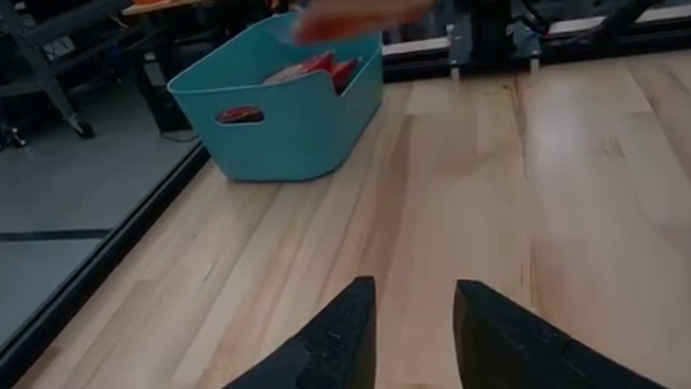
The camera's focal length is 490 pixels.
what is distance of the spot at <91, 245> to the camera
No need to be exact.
217 centimetres or so.

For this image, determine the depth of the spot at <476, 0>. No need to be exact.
About 65 centimetres from the camera.

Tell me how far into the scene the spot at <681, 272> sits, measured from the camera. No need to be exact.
Depth: 32 centimetres.

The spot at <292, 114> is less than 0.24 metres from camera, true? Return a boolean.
False

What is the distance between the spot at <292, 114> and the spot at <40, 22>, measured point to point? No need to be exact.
It's about 375 centimetres.

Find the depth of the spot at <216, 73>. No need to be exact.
60 centimetres.

